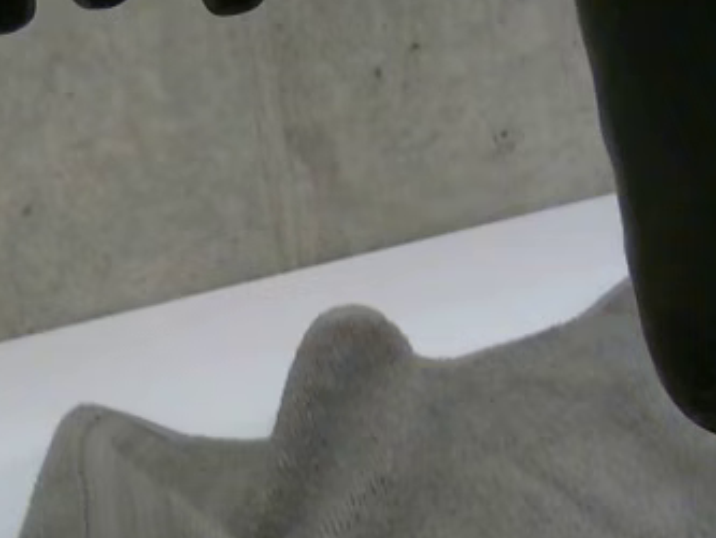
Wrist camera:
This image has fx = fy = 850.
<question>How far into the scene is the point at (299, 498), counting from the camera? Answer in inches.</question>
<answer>14.0</answer>
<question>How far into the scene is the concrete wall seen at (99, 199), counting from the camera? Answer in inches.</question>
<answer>26.1</answer>
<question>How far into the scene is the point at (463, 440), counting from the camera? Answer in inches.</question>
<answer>15.9</answer>
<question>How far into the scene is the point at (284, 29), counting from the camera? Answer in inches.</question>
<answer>27.0</answer>
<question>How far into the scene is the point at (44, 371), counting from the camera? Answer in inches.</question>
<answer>22.5</answer>
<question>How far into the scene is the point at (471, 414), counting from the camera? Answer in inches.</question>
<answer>16.7</answer>
